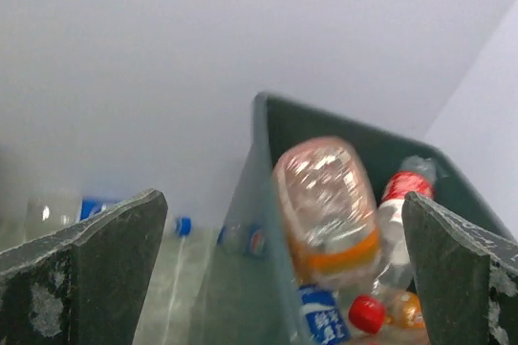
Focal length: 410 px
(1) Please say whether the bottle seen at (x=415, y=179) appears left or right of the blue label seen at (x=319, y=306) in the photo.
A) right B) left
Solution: A) right
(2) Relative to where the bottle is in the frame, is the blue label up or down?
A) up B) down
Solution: B) down
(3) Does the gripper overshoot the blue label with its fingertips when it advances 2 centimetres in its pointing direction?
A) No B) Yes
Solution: A) No
